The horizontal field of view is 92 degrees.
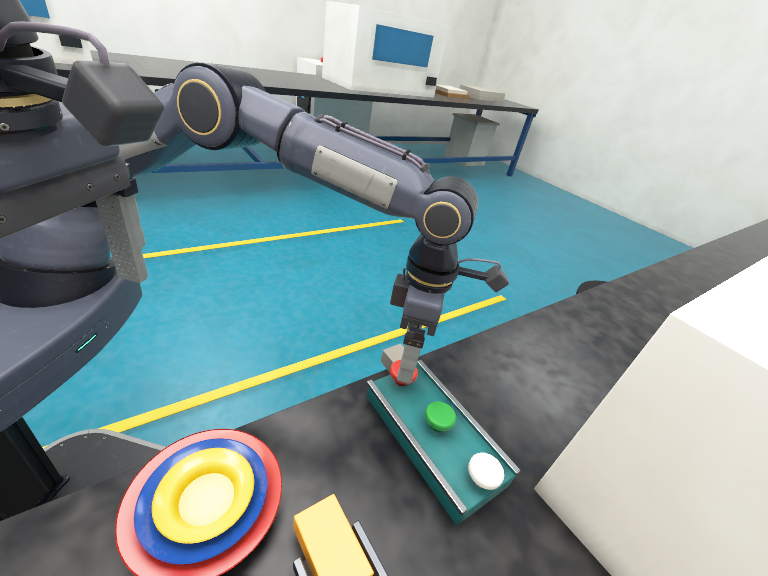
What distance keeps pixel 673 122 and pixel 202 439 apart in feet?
16.644

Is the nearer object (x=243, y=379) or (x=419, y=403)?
(x=419, y=403)

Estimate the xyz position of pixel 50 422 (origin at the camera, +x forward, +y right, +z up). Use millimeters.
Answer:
(1335, -1210, -488)

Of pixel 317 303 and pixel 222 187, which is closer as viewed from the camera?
pixel 317 303

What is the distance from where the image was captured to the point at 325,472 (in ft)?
1.595

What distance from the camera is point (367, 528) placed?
44.0 cm

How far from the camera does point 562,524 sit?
481mm

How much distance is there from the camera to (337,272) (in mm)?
2437

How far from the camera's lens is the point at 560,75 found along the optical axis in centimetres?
468.5

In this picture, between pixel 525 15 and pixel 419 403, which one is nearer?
pixel 419 403

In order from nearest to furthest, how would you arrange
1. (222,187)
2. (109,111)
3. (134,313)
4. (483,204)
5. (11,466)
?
(109,111) → (11,466) → (134,313) → (222,187) → (483,204)

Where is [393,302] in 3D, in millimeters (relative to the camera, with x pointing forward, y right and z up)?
(511, 13, -20)

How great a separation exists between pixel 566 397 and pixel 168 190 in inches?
130.17

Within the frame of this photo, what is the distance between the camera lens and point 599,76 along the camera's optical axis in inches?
170.28

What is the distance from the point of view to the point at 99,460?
1.022 metres

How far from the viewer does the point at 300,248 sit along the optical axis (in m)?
2.610

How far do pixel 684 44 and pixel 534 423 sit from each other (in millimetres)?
4870

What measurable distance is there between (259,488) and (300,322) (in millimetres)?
1581

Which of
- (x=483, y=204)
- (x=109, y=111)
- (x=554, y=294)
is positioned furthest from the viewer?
(x=483, y=204)

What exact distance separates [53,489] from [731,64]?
5416mm

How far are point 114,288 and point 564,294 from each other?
271.6 cm

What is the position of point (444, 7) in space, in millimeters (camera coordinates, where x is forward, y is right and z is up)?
(4764, 783, 3631)

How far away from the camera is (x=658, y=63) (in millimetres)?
3850
